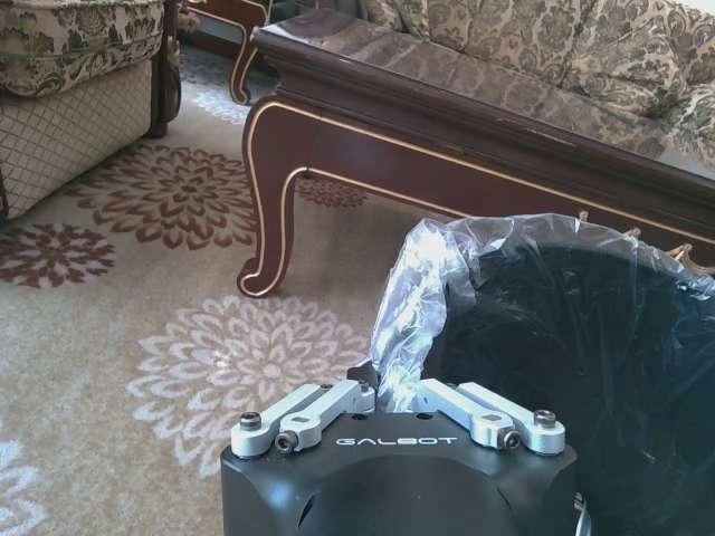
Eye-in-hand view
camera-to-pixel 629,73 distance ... 2.03 m
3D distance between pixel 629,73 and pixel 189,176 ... 2.02 m
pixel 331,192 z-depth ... 1.44 m
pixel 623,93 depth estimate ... 2.05 m
